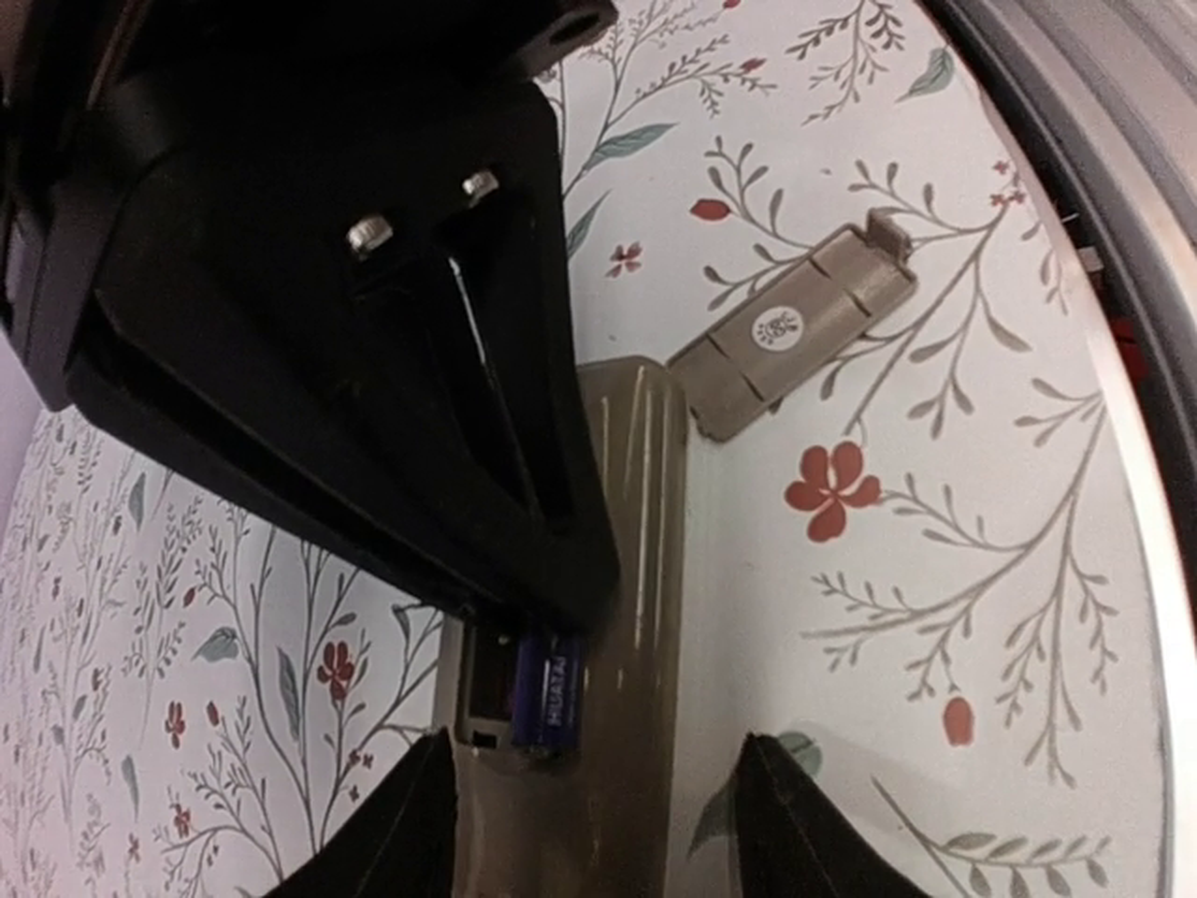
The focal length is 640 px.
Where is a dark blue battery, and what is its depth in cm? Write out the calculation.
Position in the image: (547, 715)
Edges: (515, 690), (581, 694)
Size in pixels = √((581 - 515)² + (694 - 690)²) = 66 px
Physical size ≈ 1.0 cm
Distance = focal length × physical size / size in pixels = 640 × 1.0 / 66 = 9.7 cm
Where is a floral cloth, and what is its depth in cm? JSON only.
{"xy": [921, 599], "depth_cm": 10.0}
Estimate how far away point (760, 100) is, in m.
0.161
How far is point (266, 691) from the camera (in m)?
0.165
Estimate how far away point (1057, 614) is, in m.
0.087
